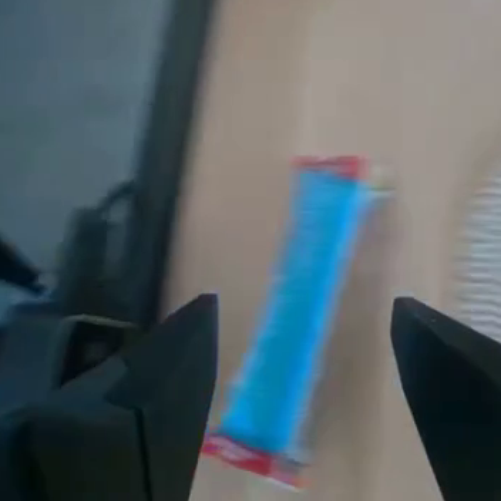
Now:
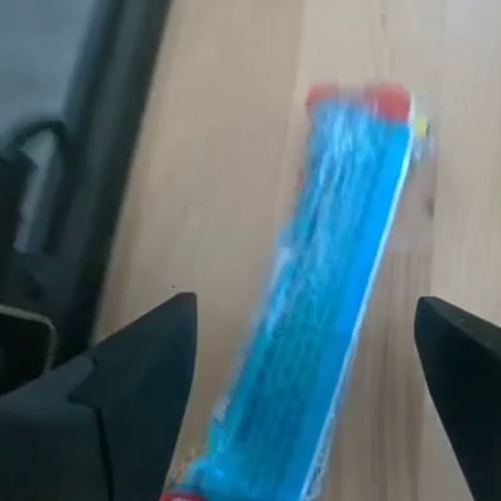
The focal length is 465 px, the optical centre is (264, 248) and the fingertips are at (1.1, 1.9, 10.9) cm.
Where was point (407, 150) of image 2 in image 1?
[365, 204]
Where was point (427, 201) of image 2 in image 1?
[382, 237]
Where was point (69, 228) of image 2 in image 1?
[139, 258]
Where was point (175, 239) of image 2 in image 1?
[209, 258]
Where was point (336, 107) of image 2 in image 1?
[316, 173]
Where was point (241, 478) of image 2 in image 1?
[251, 424]
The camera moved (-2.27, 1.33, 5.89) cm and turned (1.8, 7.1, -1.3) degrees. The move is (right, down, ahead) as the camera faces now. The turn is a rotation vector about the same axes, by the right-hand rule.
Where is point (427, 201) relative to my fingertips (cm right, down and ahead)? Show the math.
Match in image 1: (382, 237)
Lens distortion: small
With the camera's turn undone = (382, 237) rotated by (-1.8, -7.1, 1.3) degrees = (322, 254)
Disparity in x = 322 - 427 = -105 px
Pixels from centre = 322 - 264 = 58 px
Depth = (focal length * move right - pixels from centre * move ahead) / disparity = (465 * (-2.27) - 58 * 5.89) / (-105) = (-1055.55 - 341.62) / (-105) = -1397.17 / (-105) = 13.3 cm
Right of the camera = (x - centre x) * depth / focal length = (427 - 264) * 13.3 / 465 = 4.7 cm
Down from the camera = (y - centre y) * depth / focal length = (201 - 248) * 13.3 / 465 = -1.3 cm
From the fingertips = (right, down, depth) - fingertips = (4.7, -1.3, 13.3) - (1.1, 1.9, 10.9) = (3.6, -3.2, 2.4) cm
Is that point where the fingertips would close? no
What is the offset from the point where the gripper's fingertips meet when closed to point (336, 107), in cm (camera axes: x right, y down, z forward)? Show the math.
Match in image 1: (316, 173)
Lens distortion: small
With the camera's turn undone = (316, 173) rotated by (-1.8, -7.1, 1.3) degrees = (260, 189)
Disparity in y = 189 - 107 = 82 px
Pixels from centre = 189 - 248 = -59 px
Depth = (focal length * move down - pixels from centre * move ahead) / disparity = (465 * 1.33 - (-59) * 5.89) / 82 = (618.45 - (-347.51)) / 82 = 965.96 / 82 = 11.8 cm
Right of the camera = (x - centre x) * depth / focal length = (336 - 264) * 11.8 / 465 = 1.8 cm
Down from the camera = (y - centre y) * depth / focal length = (107 - 248) * 11.8 / 465 = -3.6 cm
From the fingertips = (right, down, depth) - fingertips = (1.8, -3.6, 11.8) - (1.1, 1.9, 10.9) = (0.7, -5.5, 0.9) cm
Is that point where the fingertips would close? no
